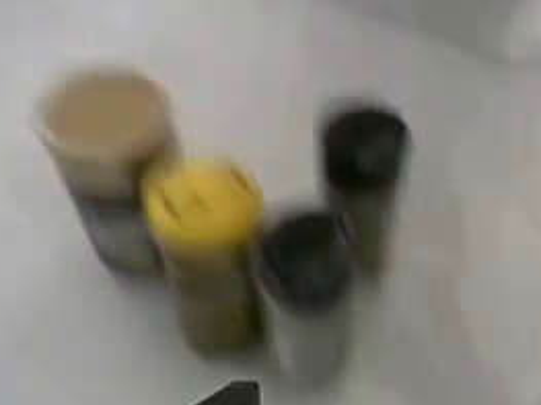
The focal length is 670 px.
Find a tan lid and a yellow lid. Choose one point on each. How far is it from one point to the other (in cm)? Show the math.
Tan lid: at (103, 112), depth ≈ 30.3 cm
Yellow lid: at (204, 196), depth ≈ 28.3 cm
Gap in the image plane ≈ 6.6 cm
Depth gap = 30.3 − 28.3 = 2.0 cm
Total distance = √(gap in the image plane² + depth gap²) = √(6.6² + 2.0²) = 6.9 cm
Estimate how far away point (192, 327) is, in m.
0.337
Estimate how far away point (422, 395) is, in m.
0.363
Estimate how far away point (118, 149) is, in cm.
29.3
